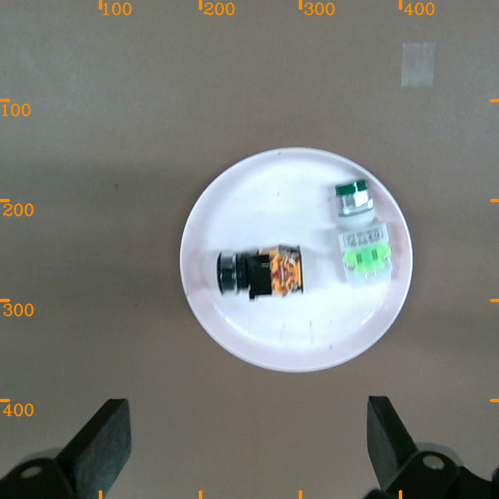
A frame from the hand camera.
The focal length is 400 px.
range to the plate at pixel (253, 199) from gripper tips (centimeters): 19.2
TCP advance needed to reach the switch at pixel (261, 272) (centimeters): 15.0
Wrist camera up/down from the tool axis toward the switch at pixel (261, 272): up
